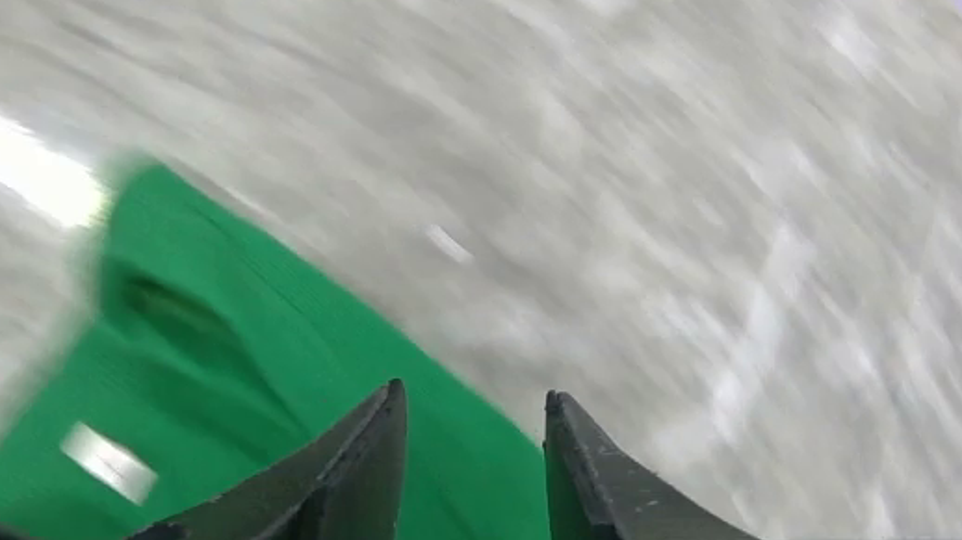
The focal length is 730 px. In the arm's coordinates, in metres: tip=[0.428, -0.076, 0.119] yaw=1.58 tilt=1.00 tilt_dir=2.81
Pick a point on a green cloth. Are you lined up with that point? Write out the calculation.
Green cloth: at (221, 351)
Going straight down, the gripper lands at: (345, 381)
Offset right in the picture ≈ -0.038 m
Offset up in the picture ≈ 0.009 m
Picture right, in the arm's axes = (cos(yaw), sin(yaw)) = (cos(1.58), sin(1.58)) = (-0.009, 1.000)
Picture up, in the arm's axes = (-sin(yaw), cos(yaw)) = (-1.000, -0.009)
Move = offset right × picture right + offset up × picture up = -0.038 × (-0.009, 1.000) + 0.009 × (-1.000, -0.009) = (-0.009, -0.038) m
New position = tip + move = (0.428, -0.076) + (-0.009, -0.038) = (0.419, -0.114) m
Distance to move = √((-0.009)² + (-0.038)²) = 0.039 m
Lined up (within 0.02 m)? 0.039 ≥ 0.02, so no
